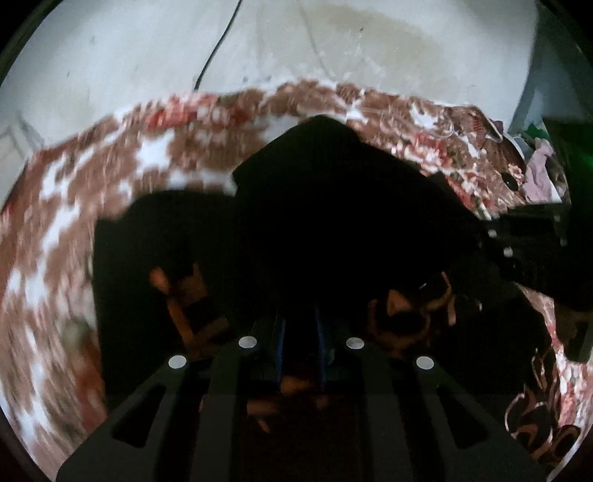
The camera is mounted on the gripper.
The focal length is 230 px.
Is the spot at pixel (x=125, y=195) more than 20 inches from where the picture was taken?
no

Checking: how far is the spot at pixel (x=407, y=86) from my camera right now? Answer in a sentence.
The depth is 21.7 inches.

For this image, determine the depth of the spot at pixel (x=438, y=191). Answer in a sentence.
That's 5.7 inches.

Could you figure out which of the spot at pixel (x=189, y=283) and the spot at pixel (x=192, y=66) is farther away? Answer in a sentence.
The more distant is the spot at pixel (x=192, y=66).

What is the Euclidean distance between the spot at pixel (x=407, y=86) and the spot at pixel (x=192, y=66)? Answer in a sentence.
My estimate is 25.6 inches.

